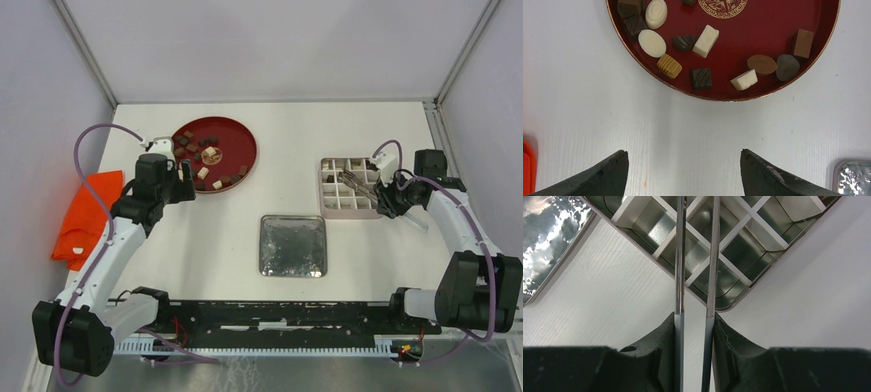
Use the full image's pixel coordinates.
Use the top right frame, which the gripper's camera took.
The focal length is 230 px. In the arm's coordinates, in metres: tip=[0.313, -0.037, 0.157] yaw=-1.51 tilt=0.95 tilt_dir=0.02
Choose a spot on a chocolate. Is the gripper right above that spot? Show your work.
Chocolate: pixel (706, 41)
Spot straight below the gripper: (679, 147)
Offset right in the picture ≈ 0.034 m
Offset up in the picture ≈ 0.133 m
Picture right, in the arm's axes = (cos(yaw), sin(yaw)) = (cos(-1.51), sin(-1.51)) = (0.061, -0.998)
Picture up, in the arm's axes = (-sin(yaw), cos(yaw)) = (0.998, 0.061)
Move = offset right × picture right + offset up × picture up = 0.034 × (0.061, -0.998) + 0.133 × (0.998, 0.061) = (0.135, -0.026) m
Target = tip + move = (0.313, -0.037) + (0.135, -0.026) = (0.448, -0.063) m
Length of the move = √(0.135² + (-0.026)²) = 0.137 m
Lined up (within 0.02 m)? 0.137 ≥ 0.02, so no
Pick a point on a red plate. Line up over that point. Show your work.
Red plate: pixel (770, 26)
Spot straight below the gripper: (679, 147)
Offset right in the picture ≈ 0.125 m
Offset up in the picture ≈ 0.162 m
Picture right, in the arm's axes = (cos(yaw), sin(yaw)) = (cos(-1.51), sin(-1.51)) = (0.061, -0.998)
Picture up, in the arm's axes = (-sin(yaw), cos(yaw)) = (0.998, 0.061)
Move = offset right × picture right + offset up × picture up = 0.125 × (0.061, -0.998) + 0.162 × (0.998, 0.061) = (0.169, -0.115) m
Target = tip + move = (0.313, -0.037) + (0.169, -0.115) = (0.482, -0.152) m
Length of the move = √(0.169² + (-0.115)²) = 0.204 m
Already lined up (within 0.02 m)? 0.204 ≥ 0.02, so no
